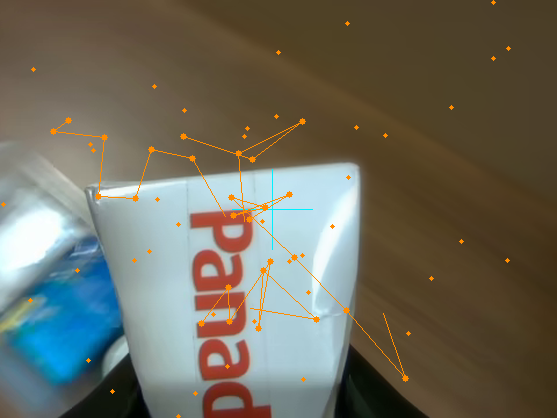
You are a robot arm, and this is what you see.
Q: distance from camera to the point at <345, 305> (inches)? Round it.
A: 3 inches.
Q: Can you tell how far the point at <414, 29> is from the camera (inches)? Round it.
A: 16 inches.
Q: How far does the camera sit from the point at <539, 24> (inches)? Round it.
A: 14 inches.
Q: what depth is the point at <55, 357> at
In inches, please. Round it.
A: 12 inches.
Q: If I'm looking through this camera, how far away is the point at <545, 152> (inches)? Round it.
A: 17 inches.
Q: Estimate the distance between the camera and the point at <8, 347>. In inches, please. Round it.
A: 13 inches.
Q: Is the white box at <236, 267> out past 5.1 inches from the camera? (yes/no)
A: No.
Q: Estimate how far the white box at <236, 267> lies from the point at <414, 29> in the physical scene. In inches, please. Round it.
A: 17 inches.
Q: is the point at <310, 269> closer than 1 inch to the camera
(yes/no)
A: No.
